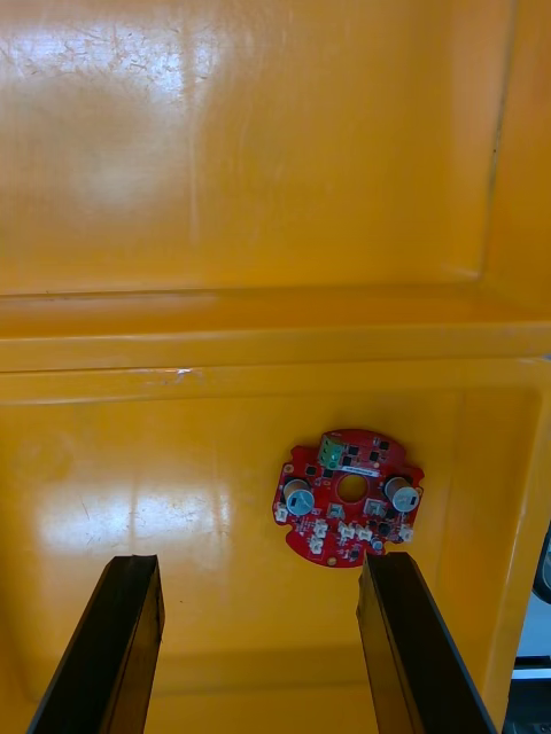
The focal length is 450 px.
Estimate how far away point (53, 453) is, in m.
0.269
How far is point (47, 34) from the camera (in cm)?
20.1
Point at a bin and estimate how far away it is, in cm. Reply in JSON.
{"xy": [172, 493], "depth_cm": 28.1}
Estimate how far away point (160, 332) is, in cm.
18.5
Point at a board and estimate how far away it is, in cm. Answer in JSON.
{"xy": [348, 512], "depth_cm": 27.8}
